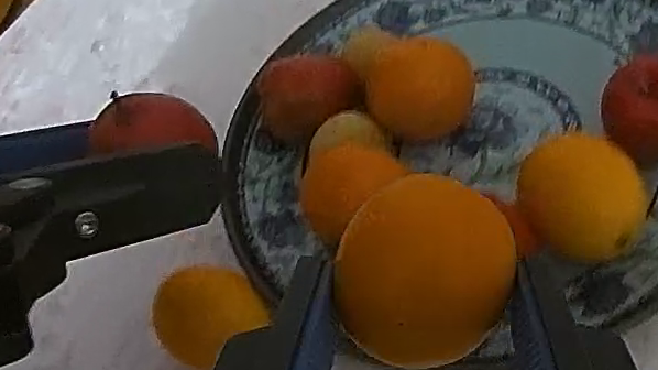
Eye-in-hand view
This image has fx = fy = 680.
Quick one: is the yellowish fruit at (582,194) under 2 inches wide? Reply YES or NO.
YES

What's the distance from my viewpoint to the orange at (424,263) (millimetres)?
106 millimetres

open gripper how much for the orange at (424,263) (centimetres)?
3.0 centimetres

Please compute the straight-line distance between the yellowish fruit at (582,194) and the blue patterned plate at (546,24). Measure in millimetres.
102 millimetres

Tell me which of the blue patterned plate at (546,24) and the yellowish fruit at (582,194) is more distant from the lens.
the blue patterned plate

